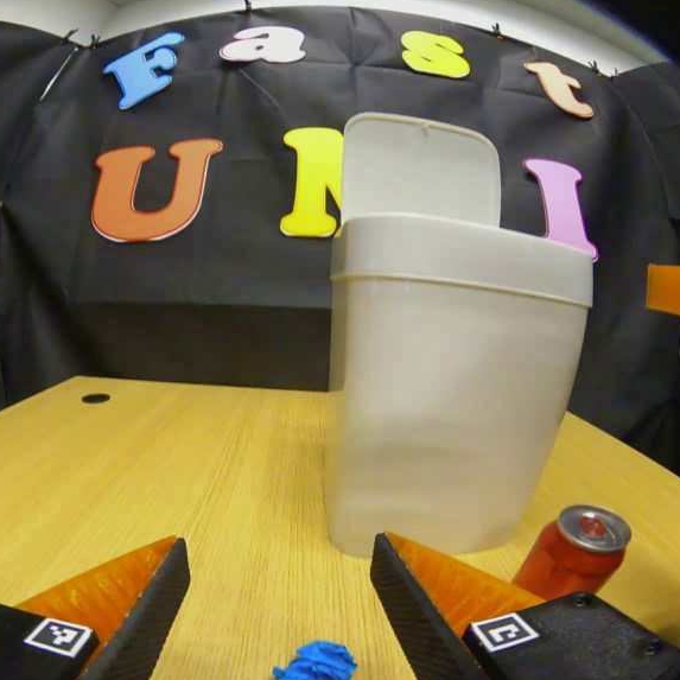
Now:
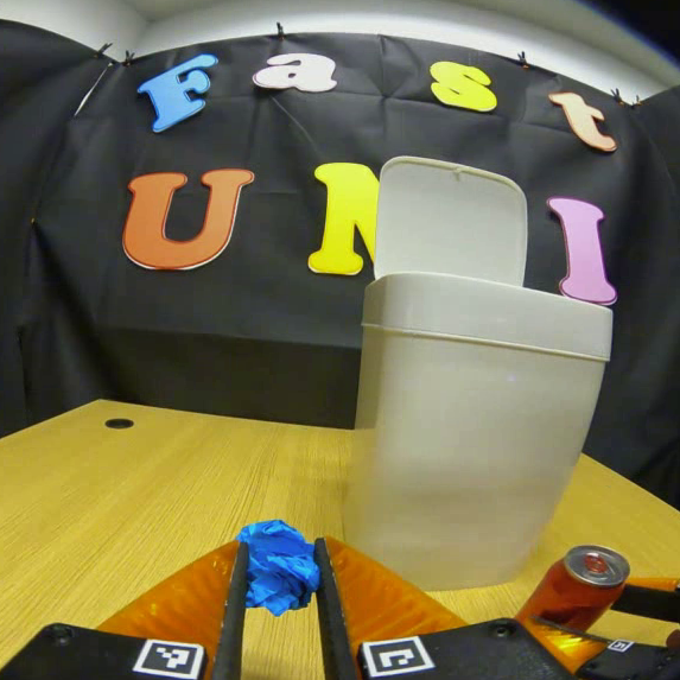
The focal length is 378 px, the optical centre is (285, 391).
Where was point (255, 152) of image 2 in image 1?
[223, 122]
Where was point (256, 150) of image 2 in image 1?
[225, 120]
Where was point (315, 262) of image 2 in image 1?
[286, 225]
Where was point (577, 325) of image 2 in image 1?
[554, 266]
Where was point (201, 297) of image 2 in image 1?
[172, 266]
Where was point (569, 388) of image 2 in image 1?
[550, 333]
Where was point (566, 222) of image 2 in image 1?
[544, 182]
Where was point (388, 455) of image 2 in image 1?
[363, 408]
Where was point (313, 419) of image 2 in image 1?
[290, 383]
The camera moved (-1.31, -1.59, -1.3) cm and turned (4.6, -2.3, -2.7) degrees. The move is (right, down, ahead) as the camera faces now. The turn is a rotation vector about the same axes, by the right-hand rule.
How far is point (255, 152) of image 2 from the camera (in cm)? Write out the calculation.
Match in image 1: (223, 122)
Lens distortion: too large to triangulate
Estimated depth ≈ 68.3 cm
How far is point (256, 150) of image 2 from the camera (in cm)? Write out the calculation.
Match in image 1: (225, 120)
Lens distortion: too large to triangulate
Estimated depth ≈ 68.2 cm
